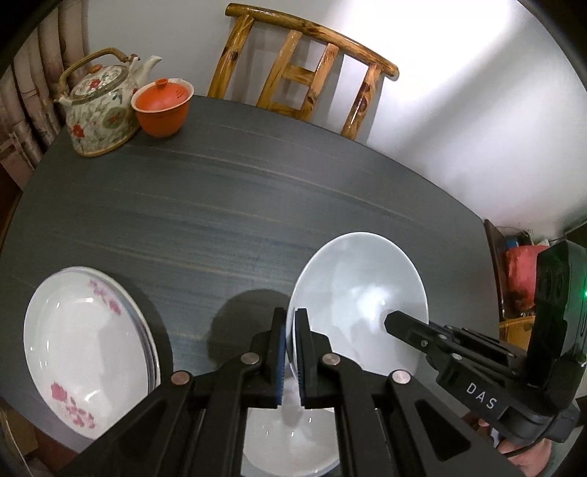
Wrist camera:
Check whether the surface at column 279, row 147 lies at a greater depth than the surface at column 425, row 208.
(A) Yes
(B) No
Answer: B
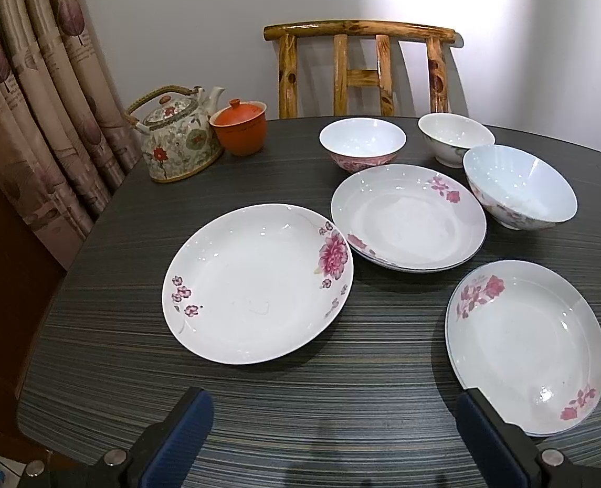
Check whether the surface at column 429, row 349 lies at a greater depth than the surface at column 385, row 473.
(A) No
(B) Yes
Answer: B
